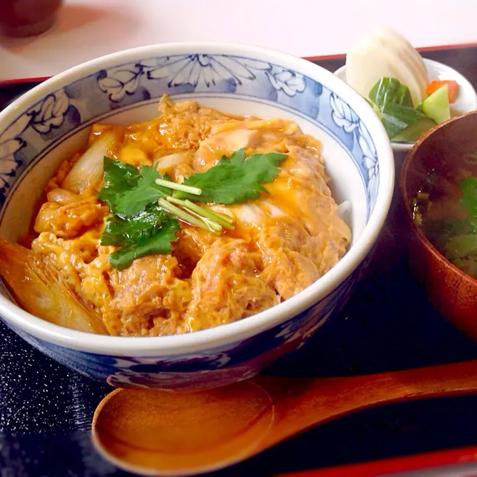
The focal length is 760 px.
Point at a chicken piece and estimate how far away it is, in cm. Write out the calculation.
Position in the image: (227, 285)
Edge pixels: (195, 330), (254, 249)
Size in the image = √((254 − 195)² + (330 − 249)²) = 100 px
Physical size ≈ 3.7 cm
Distance from the camera = focal length × physical size / size in the image = 760 × 3.7 / 100 = 28.1 cm
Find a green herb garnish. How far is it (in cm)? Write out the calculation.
Position in the image: (175, 201)
Edge pixels: (104, 230), (285, 157)
Size in the image = √((285 − 104)² + (230 − 157)²) = 195 px
Physical size ≈ 7.8 cm
Distance from the camera = focal length × physical size / size in the image = 760 × 7.8 / 195 = 30.4 cm
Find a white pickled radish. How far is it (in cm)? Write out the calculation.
Position in the image: (386, 63)
Edge pixels: (347, 53), (427, 75)
Size in the image = √((427 − 347)² + (75 − 53)²) = 83 px
Physical size ≈ 4.8 cm
Distance from the camera = focal length × physical size / size in the image = 760 × 4.8 / 83 = 44.0 cm
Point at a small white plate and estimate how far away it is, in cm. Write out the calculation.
Position in the image: (438, 73)
Edge pixels: (334, 73), (476, 93)
Size in the image = √((476 − 334)² + (93 − 73)²) = 143 px
Physical size ≈ 8.5 cm
Distance from the camera = focal length × physical size / size in the image = 760 × 8.5 / 143 = 45.2 cm
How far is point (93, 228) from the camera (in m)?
0.31
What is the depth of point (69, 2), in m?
0.59
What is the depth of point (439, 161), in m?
0.36
